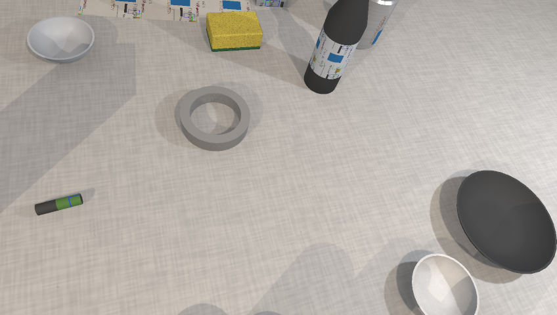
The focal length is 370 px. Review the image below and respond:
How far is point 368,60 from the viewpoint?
701 mm

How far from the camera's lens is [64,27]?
22.77 inches

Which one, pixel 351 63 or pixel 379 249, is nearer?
pixel 379 249

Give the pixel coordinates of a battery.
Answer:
(58, 204)

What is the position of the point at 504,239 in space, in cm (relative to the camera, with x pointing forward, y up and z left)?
(56.2, -12.6, -34.6)

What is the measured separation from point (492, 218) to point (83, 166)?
24.01 inches

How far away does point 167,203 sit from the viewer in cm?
48.9

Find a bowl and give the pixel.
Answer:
[443, 287]

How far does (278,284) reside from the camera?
46.7 cm

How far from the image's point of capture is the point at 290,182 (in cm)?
54.0

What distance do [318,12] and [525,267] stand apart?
1.870ft

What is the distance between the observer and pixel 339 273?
1.604ft

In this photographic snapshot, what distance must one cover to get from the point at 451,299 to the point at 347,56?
37.8cm

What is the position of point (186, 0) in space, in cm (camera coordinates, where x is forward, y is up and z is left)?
(68.0, 29.1, 17.2)

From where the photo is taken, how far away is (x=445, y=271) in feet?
1.68

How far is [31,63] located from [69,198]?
24.5cm

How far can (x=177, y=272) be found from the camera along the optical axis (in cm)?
45.0

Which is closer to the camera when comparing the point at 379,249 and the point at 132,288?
the point at 132,288

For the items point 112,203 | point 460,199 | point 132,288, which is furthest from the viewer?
point 460,199
